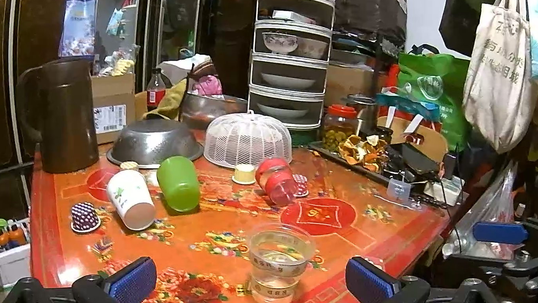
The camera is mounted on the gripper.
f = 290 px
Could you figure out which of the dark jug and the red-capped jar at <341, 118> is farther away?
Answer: Probably the red-capped jar.
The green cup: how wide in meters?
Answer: Somewhere near 0.064 m.
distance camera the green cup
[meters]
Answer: Maybe 0.478 m.
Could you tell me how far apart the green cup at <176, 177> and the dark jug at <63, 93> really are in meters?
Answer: My estimate is 0.358 m.
